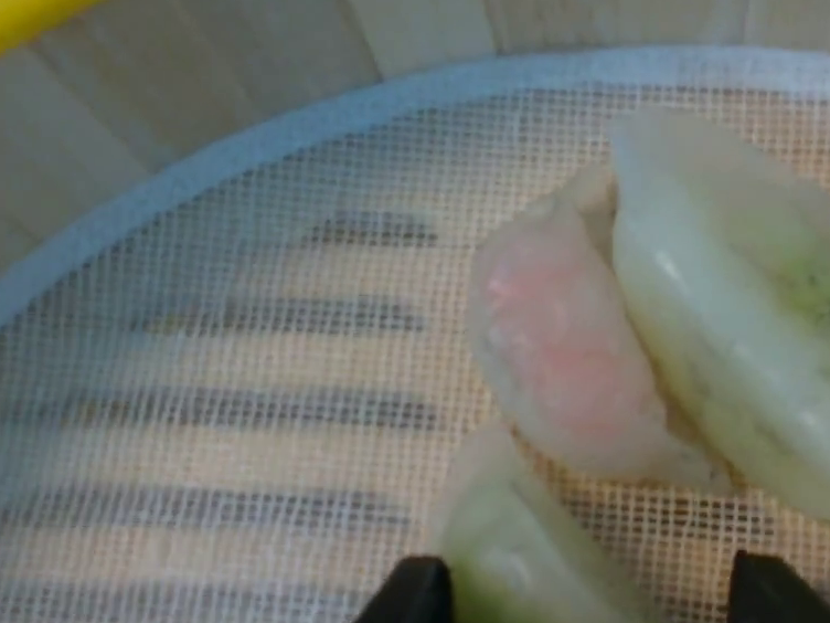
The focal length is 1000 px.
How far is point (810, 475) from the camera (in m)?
0.106
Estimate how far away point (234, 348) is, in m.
0.134
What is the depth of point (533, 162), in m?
0.136
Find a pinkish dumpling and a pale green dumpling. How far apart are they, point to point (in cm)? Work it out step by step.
Pinkish dumpling: at (566, 370), depth ~ 11.5 cm
Pale green dumpling: at (827, 387), depth ~ 10.5 cm
Difference in the image plane ~ 2.7 cm
Depth difference = 11.5 - 10.5 = 1.0 cm
Total distance = sqrt(difference in the image plane**2 + depth difference**2) = sqrt(2.7**2 + 1.0**2) = 2.9 cm
